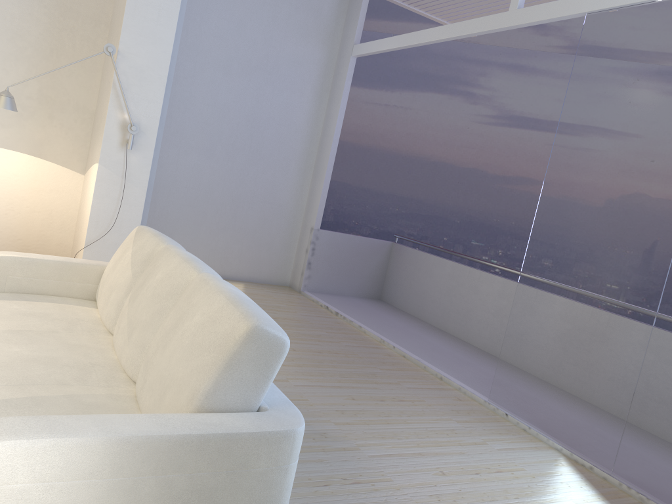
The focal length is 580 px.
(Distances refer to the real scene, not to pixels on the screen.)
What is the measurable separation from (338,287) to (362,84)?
14.6 feet

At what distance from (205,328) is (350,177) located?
27.6 ft

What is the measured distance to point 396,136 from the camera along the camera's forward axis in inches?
385

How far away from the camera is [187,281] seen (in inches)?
88.7

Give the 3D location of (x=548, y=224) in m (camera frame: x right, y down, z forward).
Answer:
(1.42, -0.18, 3.88)

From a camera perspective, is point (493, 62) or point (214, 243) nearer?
point (214, 243)

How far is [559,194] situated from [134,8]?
3109 millimetres

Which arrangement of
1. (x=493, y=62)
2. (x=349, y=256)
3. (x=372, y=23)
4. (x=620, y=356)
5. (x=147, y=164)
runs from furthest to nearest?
(x=372, y=23), (x=493, y=62), (x=349, y=256), (x=147, y=164), (x=620, y=356)

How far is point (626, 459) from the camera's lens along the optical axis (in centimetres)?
321

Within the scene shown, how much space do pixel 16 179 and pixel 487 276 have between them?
4.25m

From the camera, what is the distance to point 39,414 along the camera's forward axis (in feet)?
5.93

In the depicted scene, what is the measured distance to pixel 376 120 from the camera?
9.91 m

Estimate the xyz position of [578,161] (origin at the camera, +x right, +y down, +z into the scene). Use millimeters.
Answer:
(1560, -581, 3745)

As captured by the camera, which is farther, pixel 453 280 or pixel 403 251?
pixel 403 251

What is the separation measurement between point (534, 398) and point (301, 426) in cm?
255

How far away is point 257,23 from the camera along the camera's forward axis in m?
6.25

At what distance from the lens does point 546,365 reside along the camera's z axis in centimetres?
375

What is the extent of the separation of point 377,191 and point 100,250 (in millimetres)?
6340

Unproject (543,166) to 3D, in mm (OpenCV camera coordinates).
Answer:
(3207, -1322, 8987)

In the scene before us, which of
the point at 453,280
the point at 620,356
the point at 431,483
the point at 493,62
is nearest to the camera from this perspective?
the point at 431,483

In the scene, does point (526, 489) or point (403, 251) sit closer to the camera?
point (526, 489)

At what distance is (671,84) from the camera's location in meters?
3.28

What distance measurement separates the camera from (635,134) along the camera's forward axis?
343 centimetres
